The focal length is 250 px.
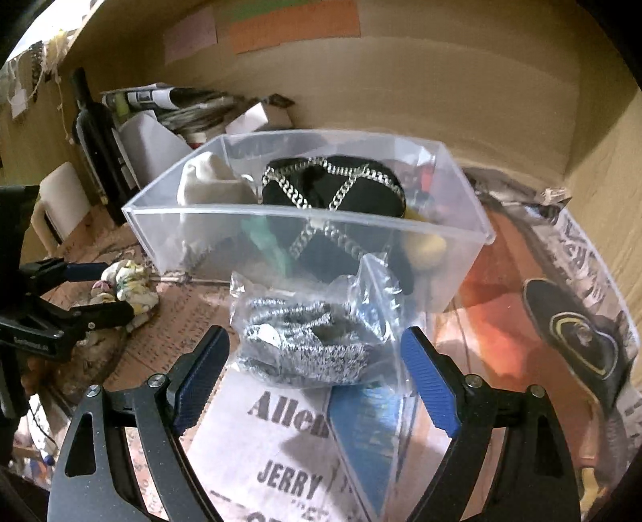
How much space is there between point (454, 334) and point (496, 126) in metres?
0.28

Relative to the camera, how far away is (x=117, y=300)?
173 millimetres

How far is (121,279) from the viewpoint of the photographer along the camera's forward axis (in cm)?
17.9

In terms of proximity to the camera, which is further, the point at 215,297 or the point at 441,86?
the point at 441,86

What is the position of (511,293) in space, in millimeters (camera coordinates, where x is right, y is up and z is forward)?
(162, -22, 155)

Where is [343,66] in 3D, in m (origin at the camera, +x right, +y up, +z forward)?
(0.039, 0.269, 0.251)

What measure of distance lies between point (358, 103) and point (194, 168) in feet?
0.80

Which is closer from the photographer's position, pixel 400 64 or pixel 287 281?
pixel 287 281

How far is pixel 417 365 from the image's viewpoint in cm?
9.0

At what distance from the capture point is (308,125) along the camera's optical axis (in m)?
0.34

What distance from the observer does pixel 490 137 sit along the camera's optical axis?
0.23 meters

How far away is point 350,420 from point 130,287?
7.99 inches

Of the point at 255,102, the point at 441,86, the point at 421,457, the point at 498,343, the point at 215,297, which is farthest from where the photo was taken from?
the point at 255,102

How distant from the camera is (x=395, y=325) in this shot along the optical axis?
11.1 cm

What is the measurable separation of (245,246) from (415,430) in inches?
5.70

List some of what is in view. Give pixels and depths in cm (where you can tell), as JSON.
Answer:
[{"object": "dark bottle", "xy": [94, 133]}, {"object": "clear plastic bin", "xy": [305, 211]}, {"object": "cardboard wall", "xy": [441, 88], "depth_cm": 22.4}, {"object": "clear plastic bag", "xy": [309, 337]}]

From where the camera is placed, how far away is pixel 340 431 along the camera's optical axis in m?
0.10

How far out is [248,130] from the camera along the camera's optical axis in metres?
0.29
